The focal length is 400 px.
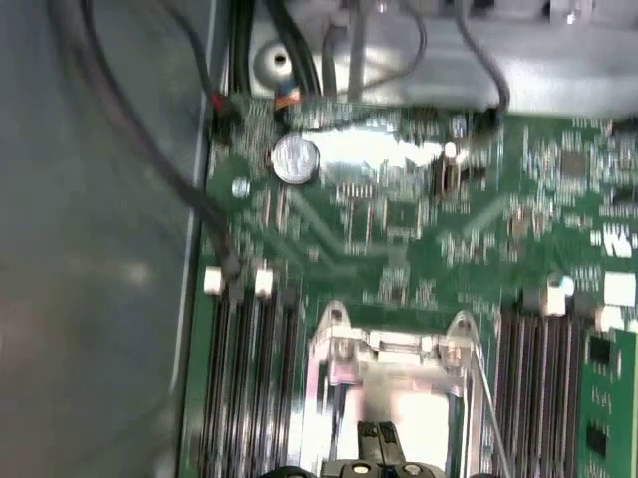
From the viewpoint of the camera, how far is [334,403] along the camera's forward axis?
0.164 m

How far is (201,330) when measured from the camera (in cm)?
16.4

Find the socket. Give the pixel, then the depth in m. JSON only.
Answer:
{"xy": [390, 344], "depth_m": 0.163}

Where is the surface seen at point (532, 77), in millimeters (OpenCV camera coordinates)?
(96, -76, 176)

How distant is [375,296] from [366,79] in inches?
3.81

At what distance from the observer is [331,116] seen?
6.46 inches

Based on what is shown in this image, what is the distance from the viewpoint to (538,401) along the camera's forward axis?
0.534 ft

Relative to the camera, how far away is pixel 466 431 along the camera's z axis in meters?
0.165

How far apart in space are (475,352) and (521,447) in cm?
4.5

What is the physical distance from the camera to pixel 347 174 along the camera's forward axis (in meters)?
0.164

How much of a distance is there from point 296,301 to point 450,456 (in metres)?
0.093

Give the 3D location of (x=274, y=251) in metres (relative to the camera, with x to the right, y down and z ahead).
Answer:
(-0.018, 0.003, 0.163)

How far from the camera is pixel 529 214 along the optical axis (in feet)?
0.544

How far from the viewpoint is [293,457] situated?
164mm

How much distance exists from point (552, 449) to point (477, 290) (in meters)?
0.072
